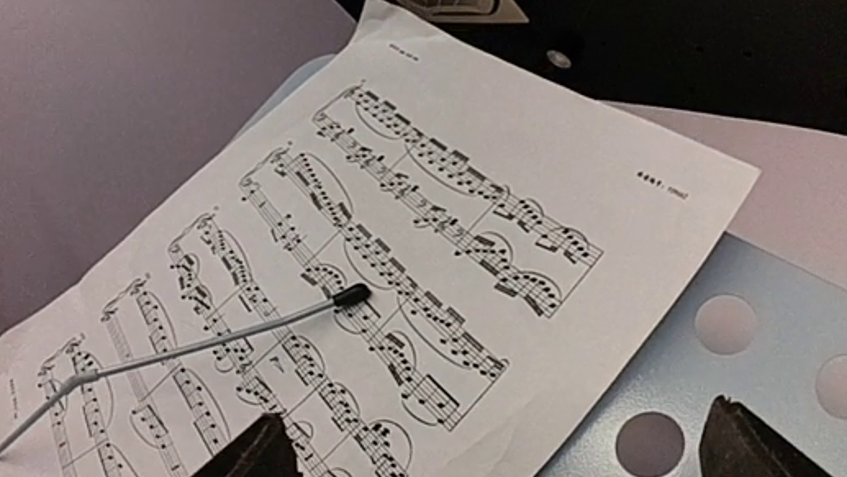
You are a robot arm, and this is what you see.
whats the distance gripper tips -> the white sheet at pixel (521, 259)
No need to be exact. Answer: Distance is 92 millimeters.
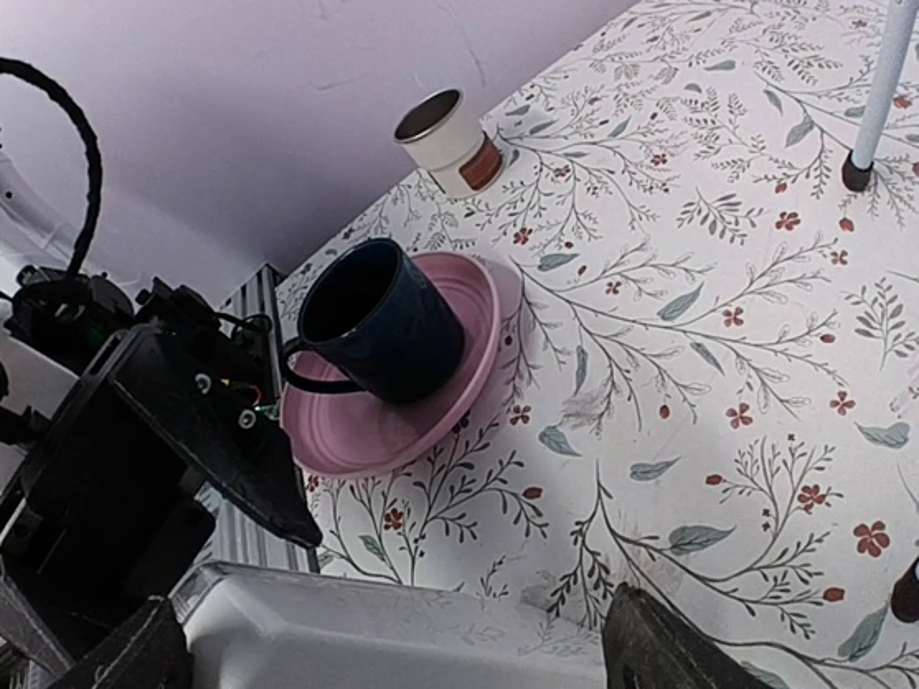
whats the distance gripper tips -> the dark mug
No need to be exact. Answer: Distance is 247 millimeters.
